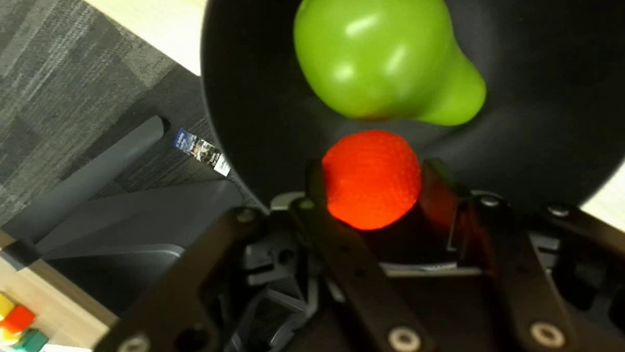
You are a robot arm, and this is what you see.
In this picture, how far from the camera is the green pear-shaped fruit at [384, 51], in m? 0.142
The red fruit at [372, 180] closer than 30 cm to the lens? Yes
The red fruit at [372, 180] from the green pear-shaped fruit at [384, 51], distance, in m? 0.052
